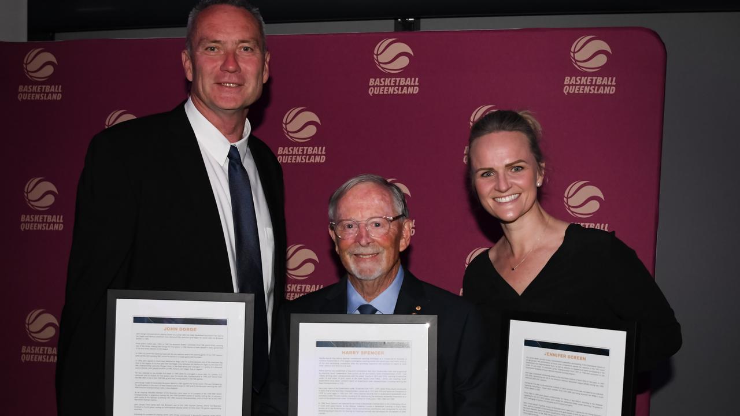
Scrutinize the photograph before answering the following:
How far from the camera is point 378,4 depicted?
389 centimetres

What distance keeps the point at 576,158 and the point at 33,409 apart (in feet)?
13.8

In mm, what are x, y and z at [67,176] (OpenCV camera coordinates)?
(-2196, -229, 3979)

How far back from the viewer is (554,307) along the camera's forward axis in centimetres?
246

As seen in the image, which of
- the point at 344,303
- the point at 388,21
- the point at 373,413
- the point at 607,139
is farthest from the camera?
the point at 388,21

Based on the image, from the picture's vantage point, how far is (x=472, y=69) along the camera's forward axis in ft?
12.0

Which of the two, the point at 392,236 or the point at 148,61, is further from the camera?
the point at 148,61

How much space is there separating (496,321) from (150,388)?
1.49 m

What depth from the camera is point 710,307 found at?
13.5ft

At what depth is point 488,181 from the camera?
258 centimetres

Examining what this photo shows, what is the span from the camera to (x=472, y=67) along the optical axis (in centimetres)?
366

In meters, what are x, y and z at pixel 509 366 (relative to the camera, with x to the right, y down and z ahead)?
(0.54, 0.61, 2.13)

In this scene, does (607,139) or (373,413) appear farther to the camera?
(607,139)

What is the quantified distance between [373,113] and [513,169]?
1437 millimetres

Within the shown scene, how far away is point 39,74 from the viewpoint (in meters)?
4.03

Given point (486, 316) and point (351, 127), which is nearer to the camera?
point (486, 316)

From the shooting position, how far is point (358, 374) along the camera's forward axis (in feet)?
6.66

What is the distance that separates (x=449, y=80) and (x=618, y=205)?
4.51 feet

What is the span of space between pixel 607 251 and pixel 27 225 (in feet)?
12.7

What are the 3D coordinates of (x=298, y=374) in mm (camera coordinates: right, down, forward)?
(-265, 619, 2035)

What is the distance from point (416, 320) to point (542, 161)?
1.13 meters

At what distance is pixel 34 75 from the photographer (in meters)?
4.03

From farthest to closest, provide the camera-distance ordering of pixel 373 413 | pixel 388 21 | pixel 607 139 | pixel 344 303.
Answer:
pixel 388 21 → pixel 607 139 → pixel 344 303 → pixel 373 413
